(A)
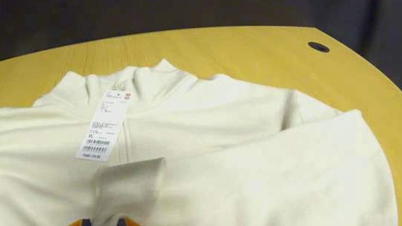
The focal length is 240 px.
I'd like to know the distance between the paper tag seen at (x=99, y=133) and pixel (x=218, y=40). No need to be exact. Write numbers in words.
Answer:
Three hundred sixty-five millimetres.
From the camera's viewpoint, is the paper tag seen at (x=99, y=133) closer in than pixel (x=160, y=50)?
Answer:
Yes.
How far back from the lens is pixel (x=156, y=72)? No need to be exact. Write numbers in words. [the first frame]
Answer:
Three hundred forty-three millimetres.
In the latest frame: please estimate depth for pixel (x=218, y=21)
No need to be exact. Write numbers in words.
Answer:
Five hundred fifty-five millimetres.
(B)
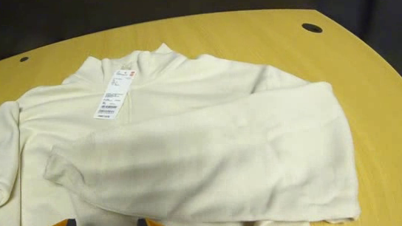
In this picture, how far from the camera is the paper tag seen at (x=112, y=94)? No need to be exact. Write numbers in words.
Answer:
Three hundred sixty-two millimetres.
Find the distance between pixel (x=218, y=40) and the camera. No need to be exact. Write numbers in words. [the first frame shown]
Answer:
Five hundred four millimetres.
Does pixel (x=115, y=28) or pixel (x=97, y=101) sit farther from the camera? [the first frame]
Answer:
Pixel (x=115, y=28).
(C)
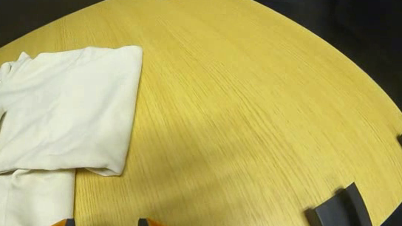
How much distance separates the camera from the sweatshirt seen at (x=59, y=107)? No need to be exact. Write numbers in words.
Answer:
Two hundred sixty-two millimetres.
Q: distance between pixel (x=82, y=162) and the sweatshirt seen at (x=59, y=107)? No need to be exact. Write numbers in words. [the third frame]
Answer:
One hundred fifteen millimetres.
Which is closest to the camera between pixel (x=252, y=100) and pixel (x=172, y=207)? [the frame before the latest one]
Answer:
Pixel (x=172, y=207).
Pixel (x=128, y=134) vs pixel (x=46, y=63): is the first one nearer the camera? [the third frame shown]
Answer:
Yes.
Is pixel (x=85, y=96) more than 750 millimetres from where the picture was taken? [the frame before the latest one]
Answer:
No.
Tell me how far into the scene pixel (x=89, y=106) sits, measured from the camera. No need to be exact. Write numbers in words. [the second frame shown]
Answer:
Three hundred forty-three millimetres.
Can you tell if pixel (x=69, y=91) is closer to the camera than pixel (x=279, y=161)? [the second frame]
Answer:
No.
